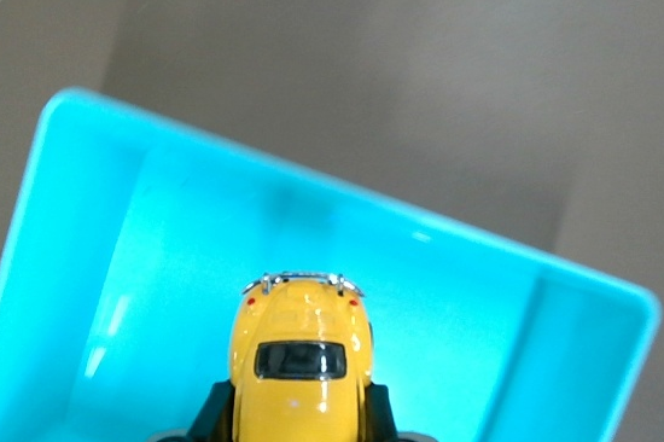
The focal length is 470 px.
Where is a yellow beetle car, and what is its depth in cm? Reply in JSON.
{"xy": [300, 356], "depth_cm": 13.6}
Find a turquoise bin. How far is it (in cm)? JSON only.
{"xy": [512, 347], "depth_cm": 33.4}
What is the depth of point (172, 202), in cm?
32.9
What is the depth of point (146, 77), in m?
0.32
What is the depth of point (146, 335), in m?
0.34
